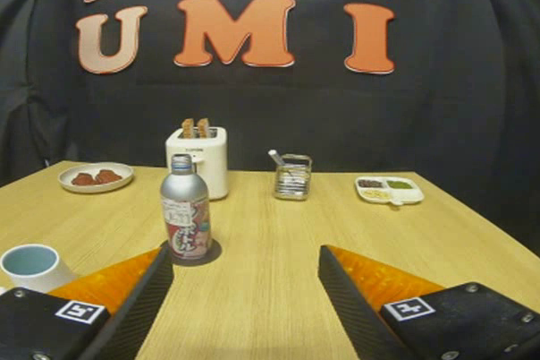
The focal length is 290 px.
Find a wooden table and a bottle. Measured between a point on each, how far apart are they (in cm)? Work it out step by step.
Wooden table: pixel (246, 318), depth ≈ 26.5 cm
Bottle: pixel (186, 211), depth ≈ 35.9 cm
Offset in the image plane ≈ 14.4 cm
Depth offset = 35.9 - 26.5 = 9.4 cm
Straight-line distance = sqrt(offset in the image plane^2 + depth offset^2) = sqrt(14.4^2 + 9.4^2) = 17.2 cm
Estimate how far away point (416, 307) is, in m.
0.067
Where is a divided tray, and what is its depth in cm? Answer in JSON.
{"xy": [388, 190], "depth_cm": 60.7}
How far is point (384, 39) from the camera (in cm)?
70.8
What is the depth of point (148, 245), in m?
0.429
